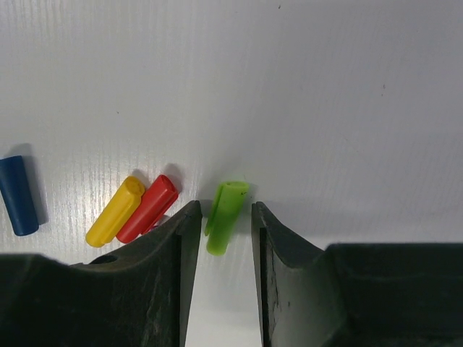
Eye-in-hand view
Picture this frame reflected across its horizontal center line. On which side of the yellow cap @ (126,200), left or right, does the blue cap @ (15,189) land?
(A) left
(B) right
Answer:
(A) left
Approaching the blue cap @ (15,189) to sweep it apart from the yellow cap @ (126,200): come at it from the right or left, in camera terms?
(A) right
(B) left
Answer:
(A) right
